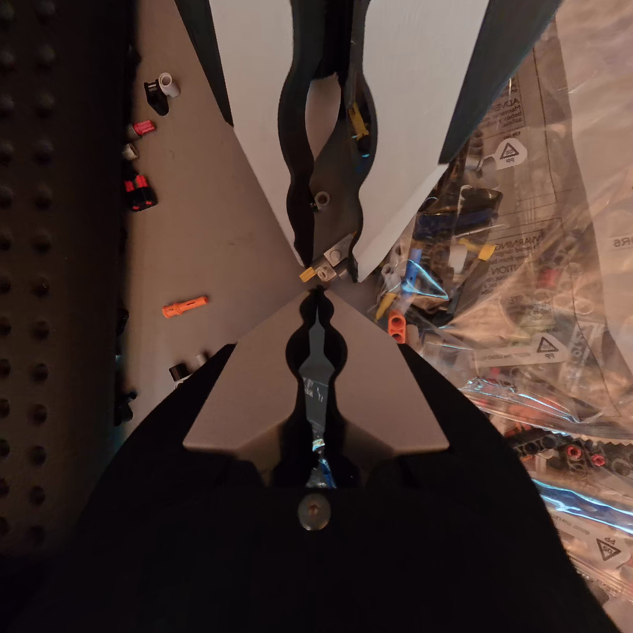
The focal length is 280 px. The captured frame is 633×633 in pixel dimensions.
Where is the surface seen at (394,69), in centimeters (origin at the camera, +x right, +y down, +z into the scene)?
(1.9, -5.9, 6.8)

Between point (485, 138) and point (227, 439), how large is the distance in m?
0.174

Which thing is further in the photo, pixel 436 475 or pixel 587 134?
pixel 587 134

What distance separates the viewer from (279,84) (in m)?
0.080

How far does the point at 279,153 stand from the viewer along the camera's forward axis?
3.74 inches

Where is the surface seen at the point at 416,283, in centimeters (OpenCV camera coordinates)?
(5.1, -1.6, 14.2)

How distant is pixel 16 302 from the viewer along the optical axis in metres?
0.144

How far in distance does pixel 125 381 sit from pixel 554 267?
0.760 ft

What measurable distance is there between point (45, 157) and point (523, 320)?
0.243 metres

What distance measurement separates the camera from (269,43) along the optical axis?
0.075m

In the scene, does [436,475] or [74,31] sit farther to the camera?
[74,31]

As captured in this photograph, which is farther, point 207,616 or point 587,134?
point 587,134

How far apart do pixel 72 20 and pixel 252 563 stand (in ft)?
0.758

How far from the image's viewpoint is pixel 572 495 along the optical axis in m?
0.127

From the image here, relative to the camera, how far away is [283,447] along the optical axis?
0.071m

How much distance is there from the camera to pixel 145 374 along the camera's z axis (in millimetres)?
165

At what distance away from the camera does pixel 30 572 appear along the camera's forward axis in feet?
0.480

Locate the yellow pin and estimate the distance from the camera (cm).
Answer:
[308, 274], 14.1 cm
